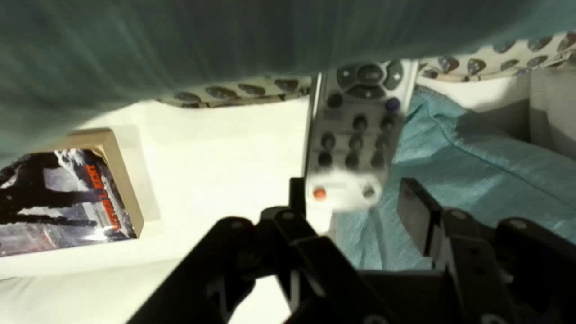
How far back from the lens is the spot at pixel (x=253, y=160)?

Around 32.1 cm.

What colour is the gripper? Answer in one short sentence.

The gripper is black.

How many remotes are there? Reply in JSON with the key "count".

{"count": 1}

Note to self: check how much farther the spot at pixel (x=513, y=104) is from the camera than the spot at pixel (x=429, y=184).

Around 5.0 cm.

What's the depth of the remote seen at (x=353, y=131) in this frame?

Around 14.9 cm.

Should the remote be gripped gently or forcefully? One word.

Gently

